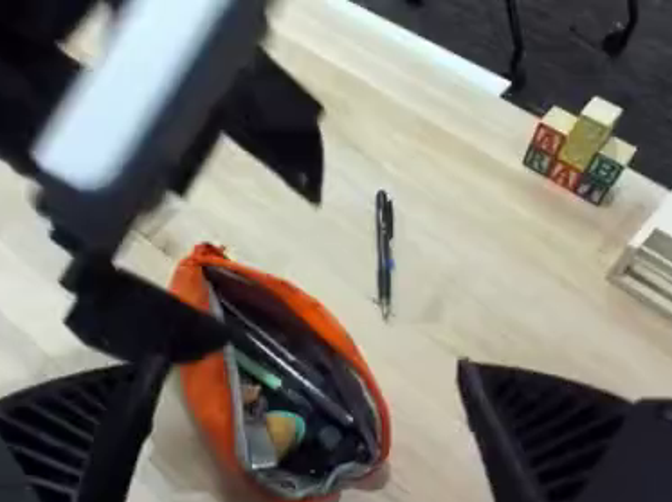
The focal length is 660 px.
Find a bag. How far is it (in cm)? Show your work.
Pixel: (334, 452)
Opposite edges: (192, 411), (343, 327)
Size in pixels = √((343 - 192)² + (411 - 327)²) = 173 px
Real size ≈ 12.5 cm
Depth = focal length × real size / size in pixels = 660 × 12.5 / 173 = 47.7 cm
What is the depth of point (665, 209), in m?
0.596
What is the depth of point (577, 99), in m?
2.057
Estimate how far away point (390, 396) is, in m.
0.548
